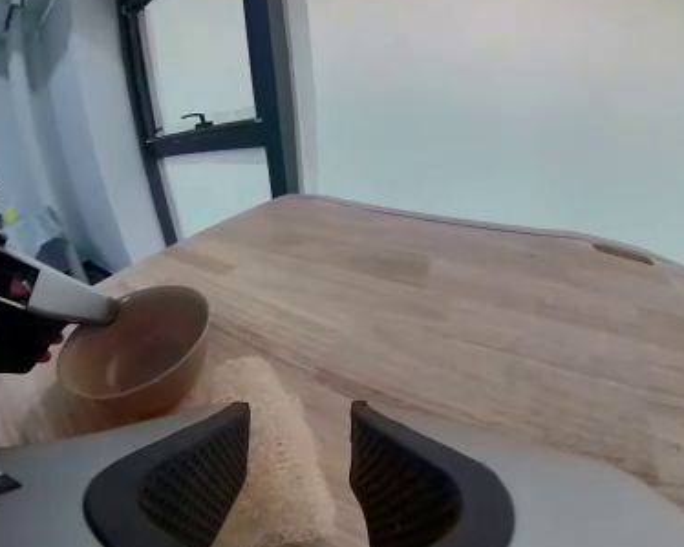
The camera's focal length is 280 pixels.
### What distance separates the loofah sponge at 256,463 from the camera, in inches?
5 in, roughly.

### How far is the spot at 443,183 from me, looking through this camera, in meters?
Looks like 0.78 m.

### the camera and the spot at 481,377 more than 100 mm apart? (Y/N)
Y

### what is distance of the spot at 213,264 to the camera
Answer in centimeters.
About 34 cm.

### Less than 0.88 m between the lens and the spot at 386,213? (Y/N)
Y

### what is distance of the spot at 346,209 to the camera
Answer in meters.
Around 0.52 m.

